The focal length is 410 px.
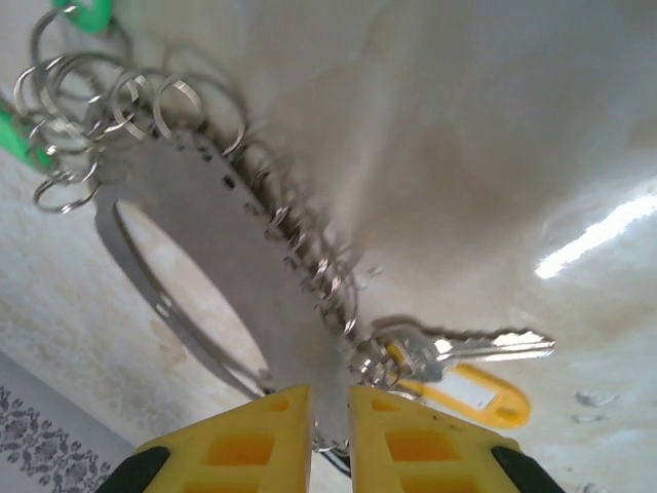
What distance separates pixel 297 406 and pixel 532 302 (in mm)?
62

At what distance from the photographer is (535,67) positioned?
0.219 feet

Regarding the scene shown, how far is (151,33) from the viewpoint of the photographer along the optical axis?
99 millimetres

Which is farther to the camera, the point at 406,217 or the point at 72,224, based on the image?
the point at 72,224

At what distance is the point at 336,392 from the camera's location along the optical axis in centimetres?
16.7

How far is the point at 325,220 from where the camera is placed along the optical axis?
4.44 inches

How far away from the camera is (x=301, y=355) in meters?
0.163

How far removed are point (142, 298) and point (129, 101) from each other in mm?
126

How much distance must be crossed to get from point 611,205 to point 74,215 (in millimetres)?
205

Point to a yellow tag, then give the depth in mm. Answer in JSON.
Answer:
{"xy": [467, 395], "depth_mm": 133}

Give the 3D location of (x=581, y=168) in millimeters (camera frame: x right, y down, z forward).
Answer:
(47, -15, 74)

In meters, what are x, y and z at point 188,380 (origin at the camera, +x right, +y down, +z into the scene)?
(-0.094, 0.087, 0.269)

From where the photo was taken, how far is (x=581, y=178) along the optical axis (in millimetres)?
75

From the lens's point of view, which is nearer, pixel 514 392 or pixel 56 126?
pixel 514 392

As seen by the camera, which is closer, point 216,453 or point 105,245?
point 216,453

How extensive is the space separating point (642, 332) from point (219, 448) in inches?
3.65

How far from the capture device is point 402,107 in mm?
82

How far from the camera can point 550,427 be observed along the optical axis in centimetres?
12.6
